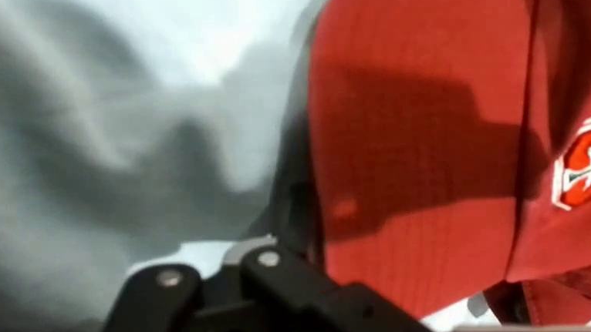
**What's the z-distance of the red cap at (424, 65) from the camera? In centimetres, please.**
Roughly 16.9 centimetres from the viewpoint.

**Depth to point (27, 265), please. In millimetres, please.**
Roughly 128 millimetres from the viewpoint.

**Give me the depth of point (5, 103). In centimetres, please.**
I'd say 11.5 centimetres.

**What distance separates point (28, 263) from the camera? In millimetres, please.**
It's roughly 128 millimetres from the lens.

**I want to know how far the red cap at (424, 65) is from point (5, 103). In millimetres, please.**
Around 110 millimetres.

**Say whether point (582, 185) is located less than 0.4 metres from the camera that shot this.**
yes

